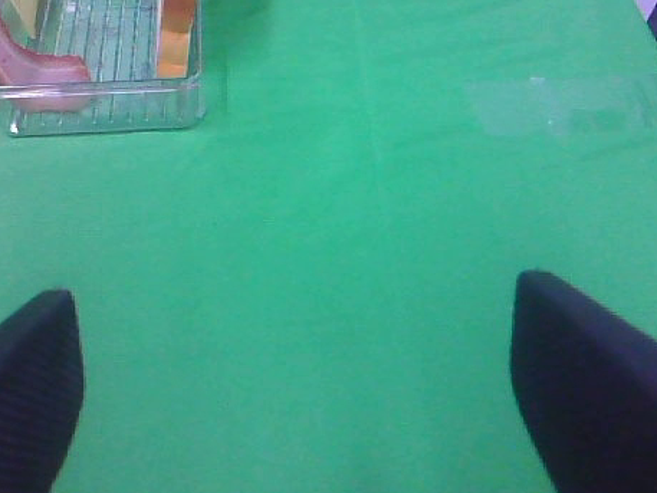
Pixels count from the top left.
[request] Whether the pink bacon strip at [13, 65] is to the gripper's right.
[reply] nope
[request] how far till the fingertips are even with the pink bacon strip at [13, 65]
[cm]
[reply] 34
